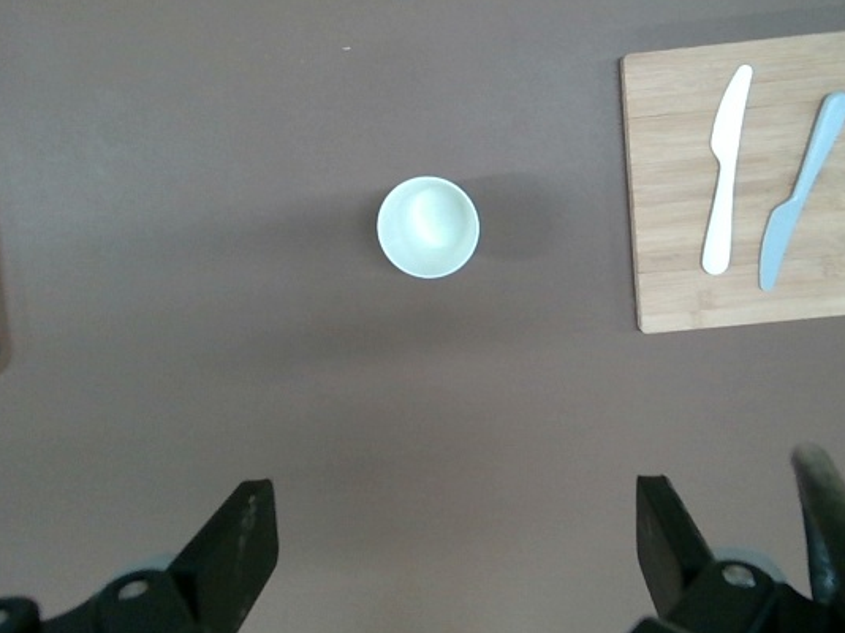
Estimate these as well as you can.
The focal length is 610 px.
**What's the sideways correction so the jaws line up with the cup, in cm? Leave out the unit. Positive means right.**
-4.5

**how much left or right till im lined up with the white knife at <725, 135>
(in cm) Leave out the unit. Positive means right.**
20.5

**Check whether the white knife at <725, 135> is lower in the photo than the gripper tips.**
no

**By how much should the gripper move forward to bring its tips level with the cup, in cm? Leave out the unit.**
37.3

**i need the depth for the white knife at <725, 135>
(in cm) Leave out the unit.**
50.7

